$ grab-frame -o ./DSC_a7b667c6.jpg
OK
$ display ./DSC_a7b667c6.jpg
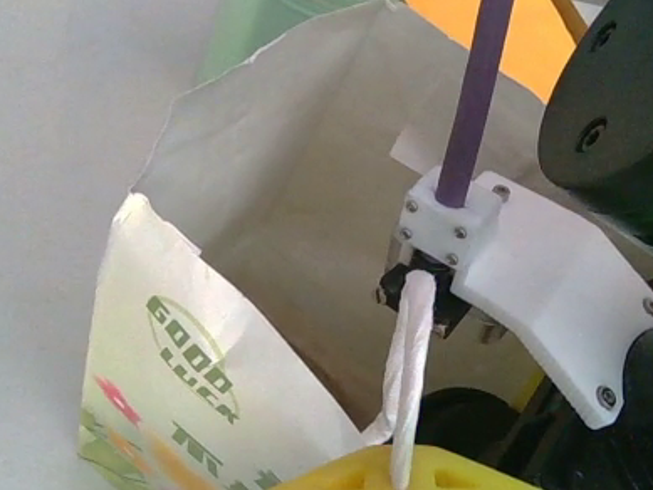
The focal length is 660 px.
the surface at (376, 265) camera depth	30.6 cm
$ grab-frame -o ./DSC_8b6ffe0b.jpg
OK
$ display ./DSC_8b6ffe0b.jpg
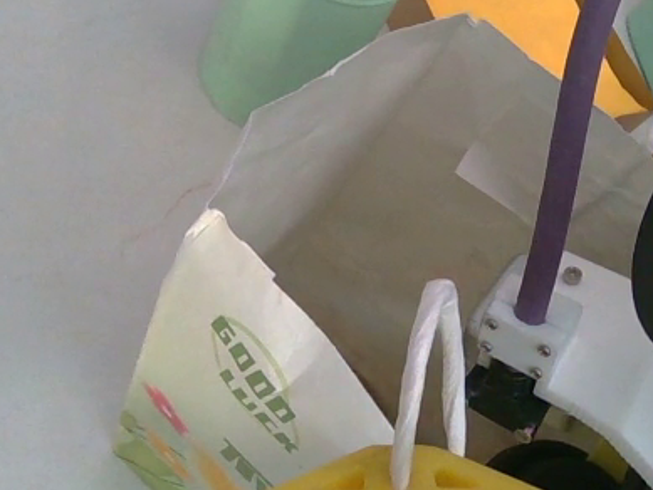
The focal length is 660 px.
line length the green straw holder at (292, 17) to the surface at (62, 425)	25.1 cm
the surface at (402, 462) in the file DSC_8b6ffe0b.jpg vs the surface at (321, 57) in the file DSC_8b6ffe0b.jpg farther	the surface at (321, 57) in the file DSC_8b6ffe0b.jpg
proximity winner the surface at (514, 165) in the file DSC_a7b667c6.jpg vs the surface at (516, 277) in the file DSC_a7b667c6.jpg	the surface at (516, 277) in the file DSC_a7b667c6.jpg
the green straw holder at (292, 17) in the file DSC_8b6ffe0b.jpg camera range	37.9 cm
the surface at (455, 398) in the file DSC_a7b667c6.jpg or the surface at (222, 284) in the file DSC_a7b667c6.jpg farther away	the surface at (455, 398) in the file DSC_a7b667c6.jpg
